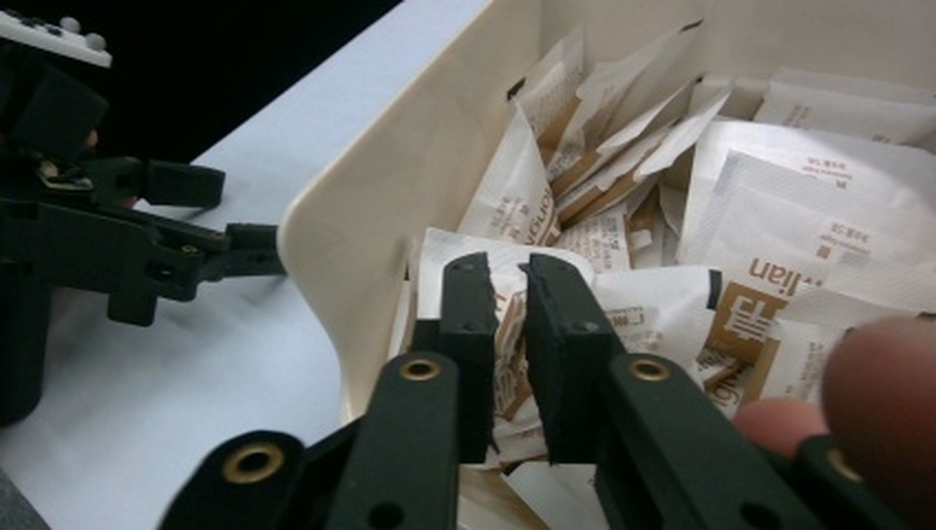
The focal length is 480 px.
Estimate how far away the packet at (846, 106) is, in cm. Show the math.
Actual span: about 1.5 cm
Endpoints: (842, 133), (851, 78)
Span in pixels = sqrt((851 - 842)^2 + (133 - 78)^2) = 56 px
Distance = focal length * actual span / span in pixels = 480 * 1.5 / 56 = 12.9 cm
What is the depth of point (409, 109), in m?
0.098
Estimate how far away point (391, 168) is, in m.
0.099
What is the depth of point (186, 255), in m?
0.178
